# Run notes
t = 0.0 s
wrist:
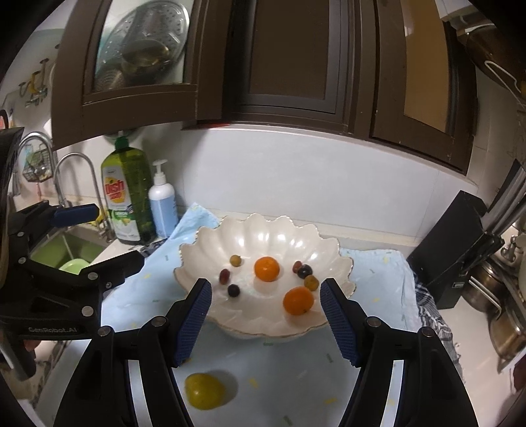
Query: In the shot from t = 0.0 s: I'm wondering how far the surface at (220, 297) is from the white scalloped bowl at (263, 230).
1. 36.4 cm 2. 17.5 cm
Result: 2
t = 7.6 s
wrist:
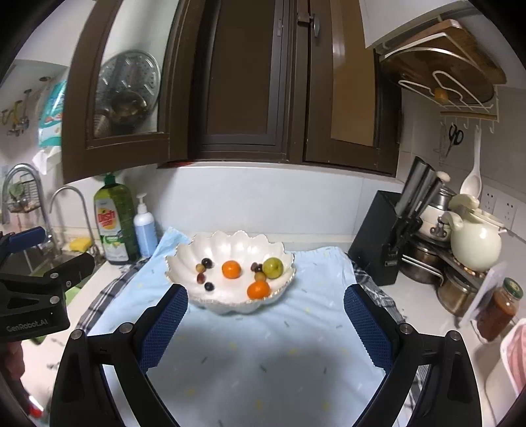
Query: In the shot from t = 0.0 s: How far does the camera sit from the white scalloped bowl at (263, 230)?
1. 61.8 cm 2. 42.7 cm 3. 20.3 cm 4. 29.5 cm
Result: 2
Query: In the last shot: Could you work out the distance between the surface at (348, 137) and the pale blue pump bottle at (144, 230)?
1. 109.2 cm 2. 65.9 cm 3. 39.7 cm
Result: 2
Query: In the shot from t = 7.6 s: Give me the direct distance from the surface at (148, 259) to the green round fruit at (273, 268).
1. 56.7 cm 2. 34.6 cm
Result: 2
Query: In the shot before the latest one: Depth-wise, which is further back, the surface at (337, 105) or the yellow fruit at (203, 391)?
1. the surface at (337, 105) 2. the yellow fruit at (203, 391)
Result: 1
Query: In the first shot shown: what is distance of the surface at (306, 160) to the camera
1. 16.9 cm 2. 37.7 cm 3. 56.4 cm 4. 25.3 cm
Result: 2
